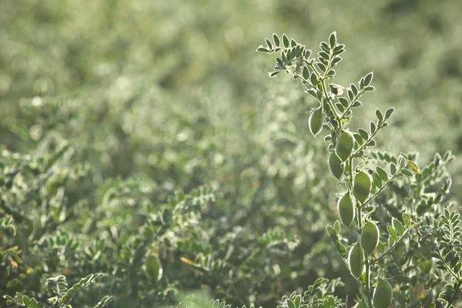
1. What's the range from the camera to the pea pod at column 362, row 186?
A. 1727 mm B. 592 mm C. 1012 mm
B.
2. The pea pod at column 362, row 186, length end to end, in millimetres?
24 mm.
3. How wide do my fingers need to spread to hold the pea pod at column 362, row 186, in millimetres?
14 mm.
